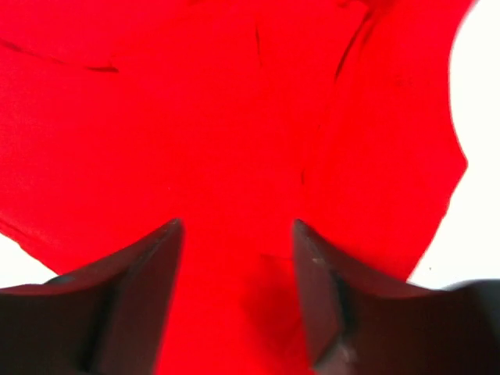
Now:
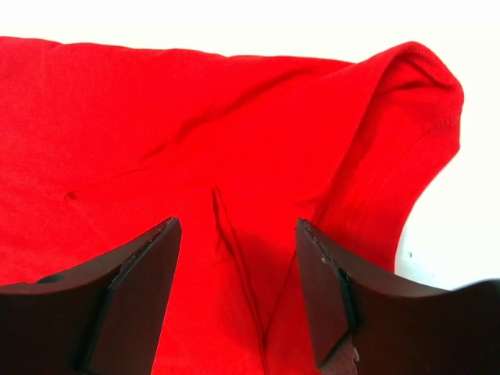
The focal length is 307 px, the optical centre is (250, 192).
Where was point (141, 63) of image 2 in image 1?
out of view
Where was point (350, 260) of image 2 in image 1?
on the gripper
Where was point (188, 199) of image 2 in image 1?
[230, 46]
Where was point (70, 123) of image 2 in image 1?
out of view
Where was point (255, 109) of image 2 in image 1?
out of view
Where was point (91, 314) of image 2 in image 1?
on the gripper
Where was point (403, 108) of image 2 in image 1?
out of view
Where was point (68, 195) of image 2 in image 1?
[113, 64]
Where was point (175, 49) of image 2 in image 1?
out of view
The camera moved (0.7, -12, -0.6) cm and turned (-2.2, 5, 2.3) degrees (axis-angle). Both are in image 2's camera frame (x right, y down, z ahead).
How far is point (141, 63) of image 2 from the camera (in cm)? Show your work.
Match in image 1: out of view, so can't triangulate
Depth ≈ 23.2 cm
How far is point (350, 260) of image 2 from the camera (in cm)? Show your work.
Match in image 1: it moves with the camera, so can't triangulate
Depth ≈ 9.3 cm
